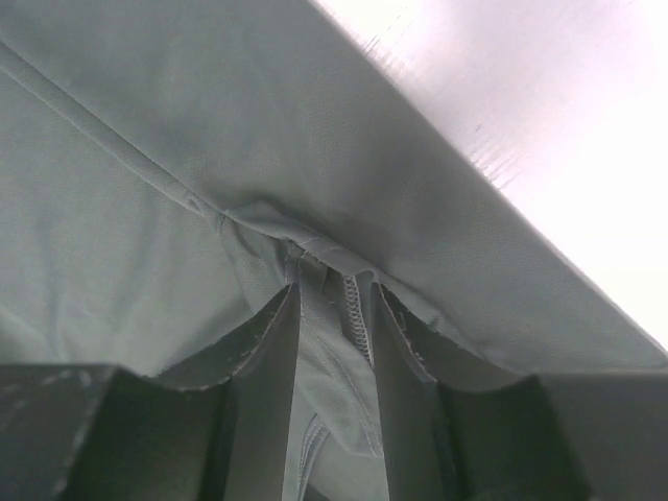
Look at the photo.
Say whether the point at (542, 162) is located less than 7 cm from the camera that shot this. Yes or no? No
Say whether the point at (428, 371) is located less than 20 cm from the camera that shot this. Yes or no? Yes
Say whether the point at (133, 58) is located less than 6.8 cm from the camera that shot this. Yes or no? No
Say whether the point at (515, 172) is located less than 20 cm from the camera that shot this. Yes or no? Yes
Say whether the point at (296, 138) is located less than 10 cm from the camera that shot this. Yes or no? No
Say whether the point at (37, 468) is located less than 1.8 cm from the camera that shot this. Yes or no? No
